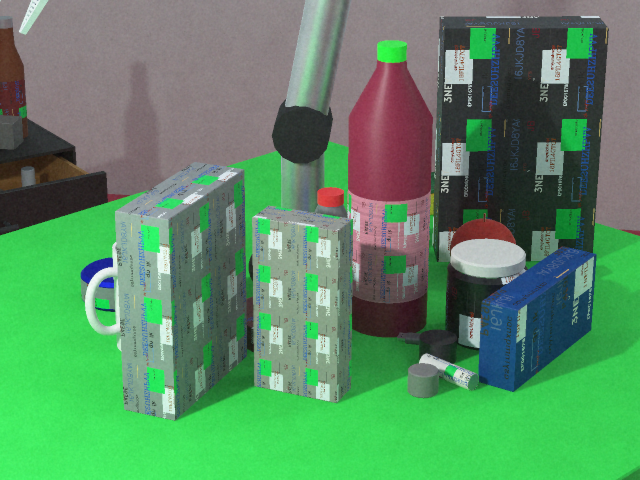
<question>Find the distance between the cylinder near (423, 380) and the camera.
A) 404 cm
B) 251 cm
C) 156 cm
D) 97 cm</question>
<answer>C)</answer>
<question>What's the distance between point (526, 96) and the battery near (452, 372)?
A) 11 cm
B) 20 cm
C) 5 cm
D) 39 cm</question>
<answer>D)</answer>
<question>is the jar near (477, 283) further away than 300 cm from cam
A) No
B) Yes</question>
<answer>A)</answer>
<question>Could you work out the distance between the box near (182, 288) and the jar near (477, 283)?
A) 21 cm
B) 33 cm</question>
<answer>B)</answer>
